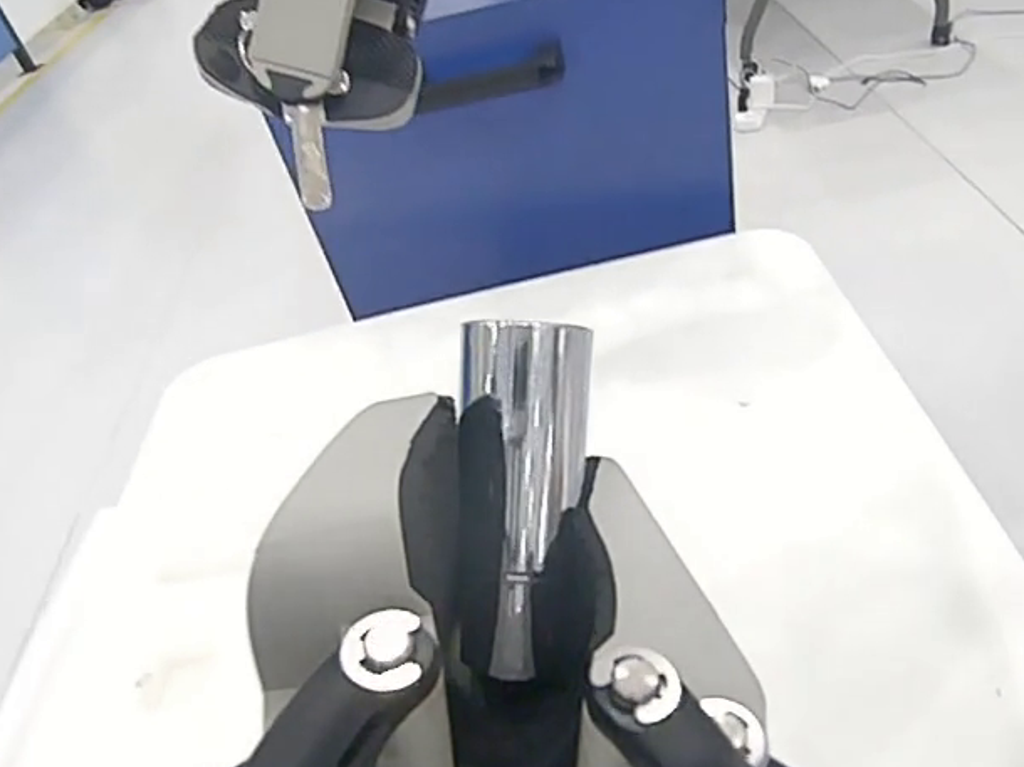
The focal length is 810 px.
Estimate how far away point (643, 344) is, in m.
0.639
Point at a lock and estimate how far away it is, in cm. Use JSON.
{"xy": [526, 422], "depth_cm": 11.5}
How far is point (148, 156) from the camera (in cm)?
308.1
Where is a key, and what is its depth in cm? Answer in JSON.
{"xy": [308, 141], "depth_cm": 20.7}
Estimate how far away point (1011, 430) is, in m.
1.287
